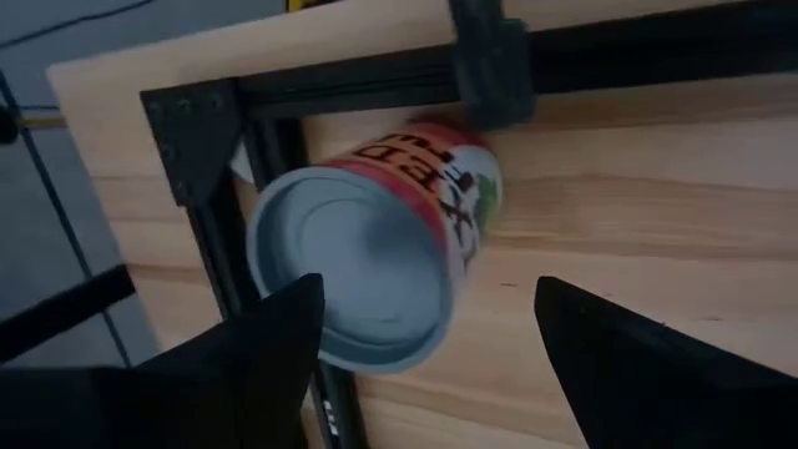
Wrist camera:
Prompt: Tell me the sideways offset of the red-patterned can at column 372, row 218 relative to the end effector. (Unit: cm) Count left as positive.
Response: +1.8

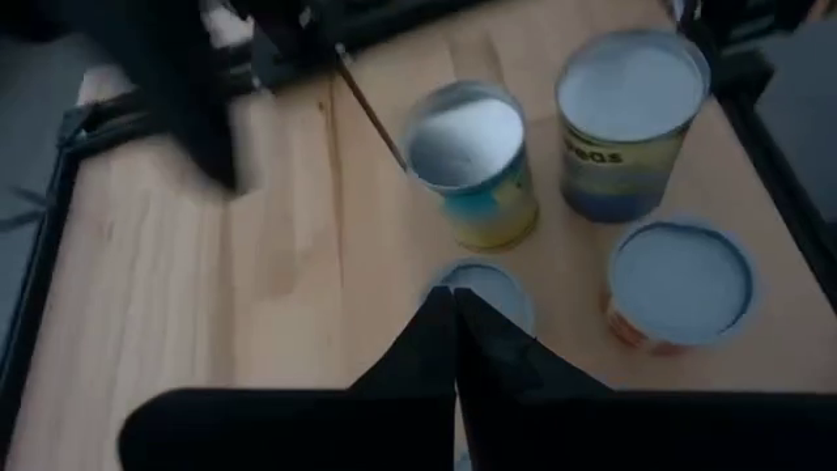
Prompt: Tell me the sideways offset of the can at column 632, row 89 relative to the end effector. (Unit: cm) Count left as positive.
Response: -9.1

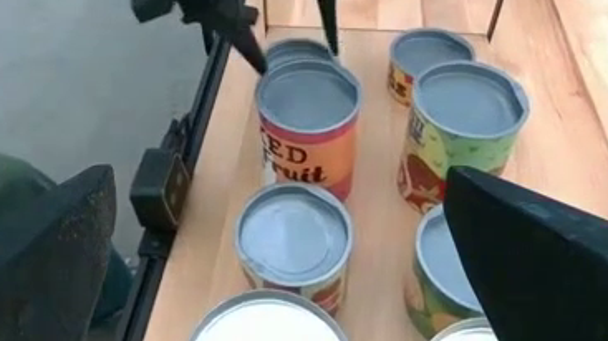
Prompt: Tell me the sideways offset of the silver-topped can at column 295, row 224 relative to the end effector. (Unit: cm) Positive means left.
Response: -2.1

